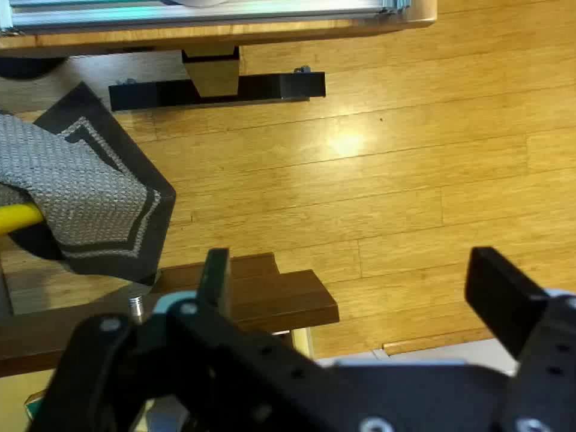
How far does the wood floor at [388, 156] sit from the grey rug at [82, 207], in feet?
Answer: 3.0
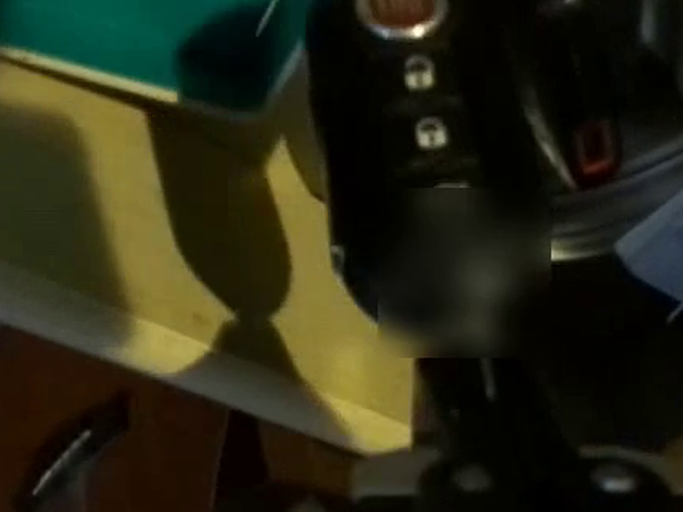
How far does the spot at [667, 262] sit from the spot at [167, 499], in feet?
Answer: 1.5
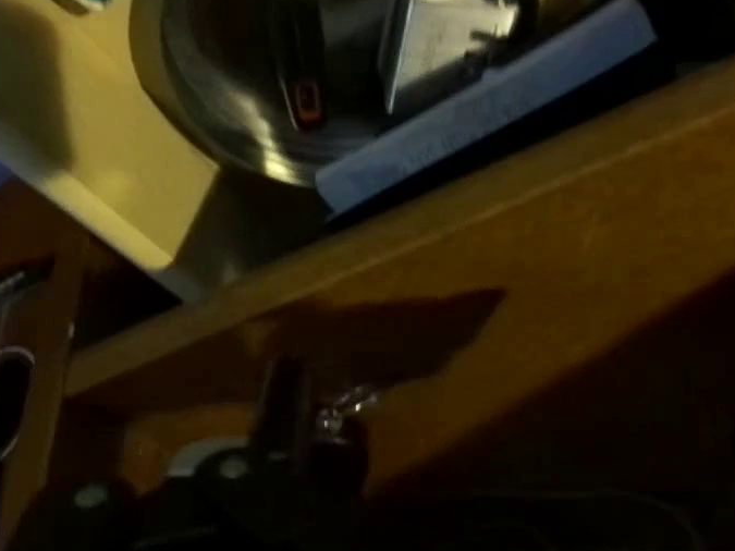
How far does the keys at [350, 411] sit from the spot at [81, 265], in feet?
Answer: 0.3
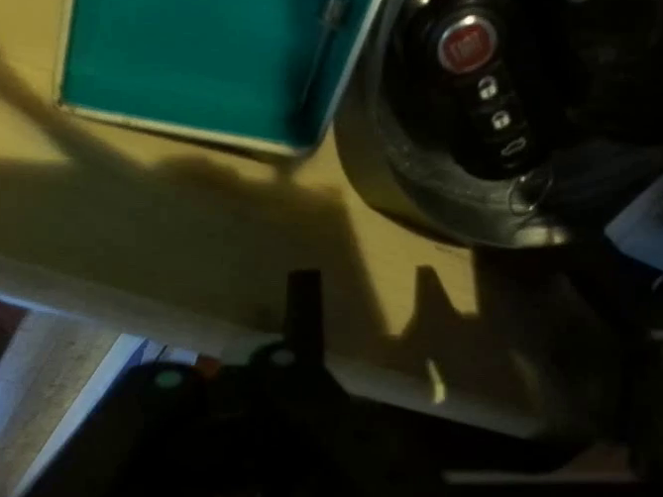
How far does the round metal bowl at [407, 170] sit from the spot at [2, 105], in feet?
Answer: 0.4
